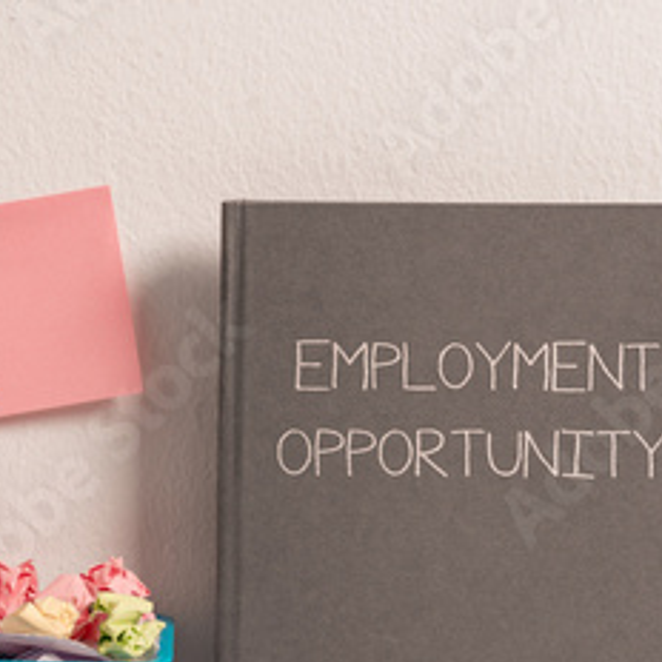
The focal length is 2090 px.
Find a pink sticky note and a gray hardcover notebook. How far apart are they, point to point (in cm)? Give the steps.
Pink sticky note: at (24, 306), depth: about 78.0 cm
Gray hardcover notebook: at (457, 546), depth: about 74.6 cm
Offset across the image: about 17.9 cm
Depth offset = 78.0 - 74.6 = 3.4 cm
Distance = sqrt(offset across the image^2 + depth offset^2) = sqrt(17.9^2 + 3.4^2) = 18.2 cm
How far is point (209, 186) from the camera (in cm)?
77.6
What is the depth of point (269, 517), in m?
0.748
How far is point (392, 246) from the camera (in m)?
0.742
